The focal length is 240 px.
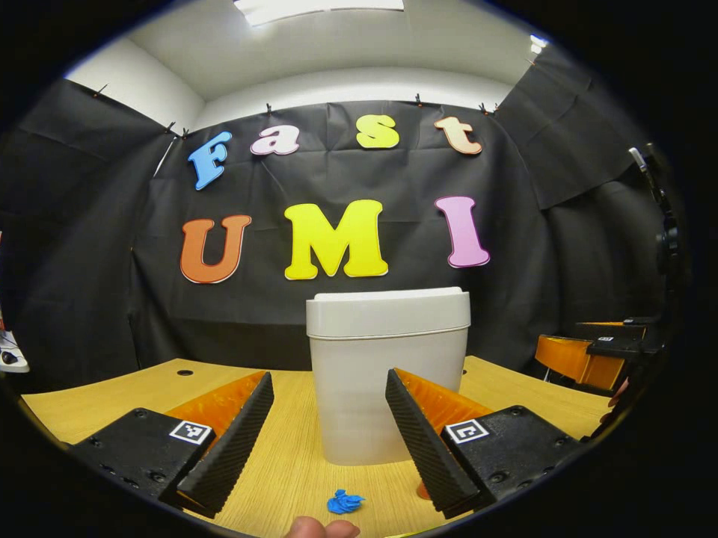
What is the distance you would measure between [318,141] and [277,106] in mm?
477

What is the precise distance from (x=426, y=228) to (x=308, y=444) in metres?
0.815

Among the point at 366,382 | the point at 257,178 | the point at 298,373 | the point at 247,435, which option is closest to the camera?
the point at 247,435

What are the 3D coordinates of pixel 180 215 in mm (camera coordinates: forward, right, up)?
(805, -769, 274)

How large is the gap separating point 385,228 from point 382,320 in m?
0.661

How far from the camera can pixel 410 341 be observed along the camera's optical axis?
0.231 meters

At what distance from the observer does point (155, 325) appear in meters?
0.677

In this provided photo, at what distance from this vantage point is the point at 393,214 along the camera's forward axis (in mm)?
859

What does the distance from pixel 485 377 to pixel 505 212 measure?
2.252ft

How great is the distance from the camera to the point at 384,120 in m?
0.955

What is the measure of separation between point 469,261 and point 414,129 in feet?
2.438

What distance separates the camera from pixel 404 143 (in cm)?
92.5

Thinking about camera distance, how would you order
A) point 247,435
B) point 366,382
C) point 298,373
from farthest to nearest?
point 298,373 > point 366,382 > point 247,435

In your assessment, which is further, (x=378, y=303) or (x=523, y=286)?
(x=523, y=286)

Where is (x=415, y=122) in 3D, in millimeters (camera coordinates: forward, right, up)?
(948, 299, 813)

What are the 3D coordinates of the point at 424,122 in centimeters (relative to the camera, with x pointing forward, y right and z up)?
(94.4, 34.6, 82.3)

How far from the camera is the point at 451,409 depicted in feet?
0.299

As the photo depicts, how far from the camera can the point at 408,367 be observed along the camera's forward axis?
0.753ft

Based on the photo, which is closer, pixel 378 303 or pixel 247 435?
pixel 247 435

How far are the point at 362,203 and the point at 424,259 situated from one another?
0.327 m

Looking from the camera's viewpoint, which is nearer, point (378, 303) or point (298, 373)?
point (378, 303)

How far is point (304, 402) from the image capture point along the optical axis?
1.572 feet

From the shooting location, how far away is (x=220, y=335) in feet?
2.367
